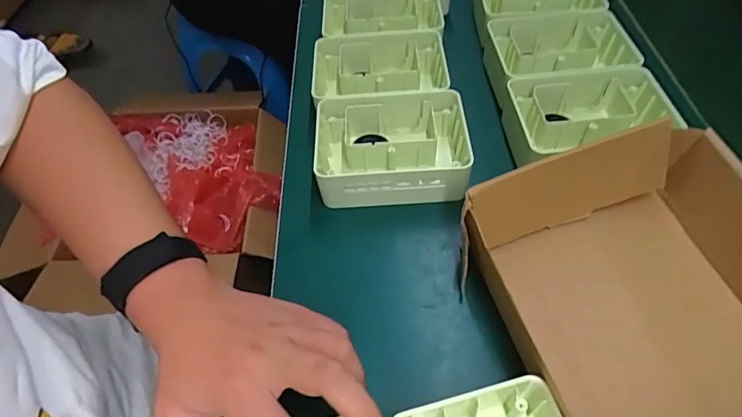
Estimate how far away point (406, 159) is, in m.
0.426
